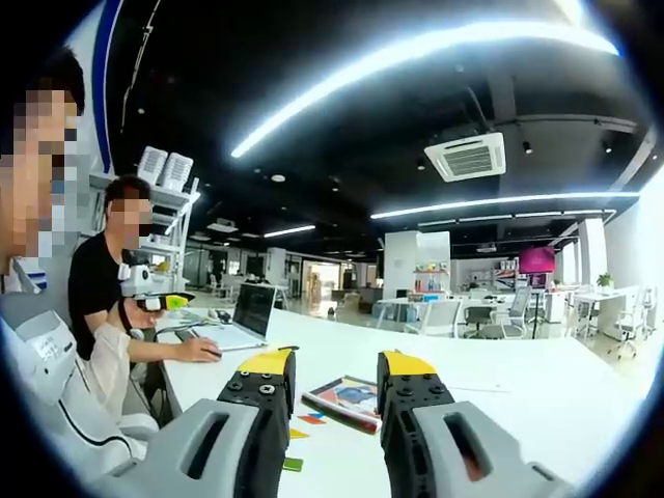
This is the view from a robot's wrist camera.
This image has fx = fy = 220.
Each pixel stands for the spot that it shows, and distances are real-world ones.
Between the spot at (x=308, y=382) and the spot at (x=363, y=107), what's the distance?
2281 millimeters
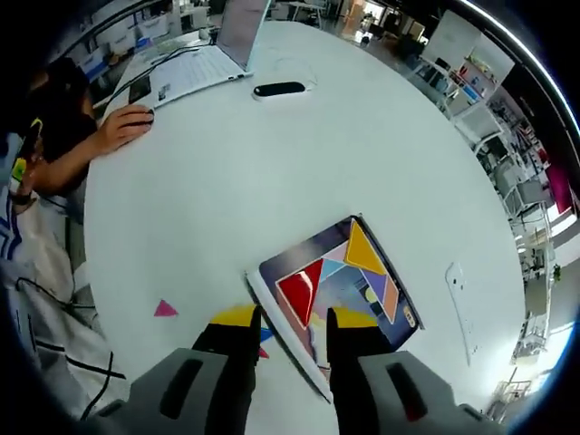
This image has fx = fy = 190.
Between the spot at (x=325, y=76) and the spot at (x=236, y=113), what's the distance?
298 millimeters
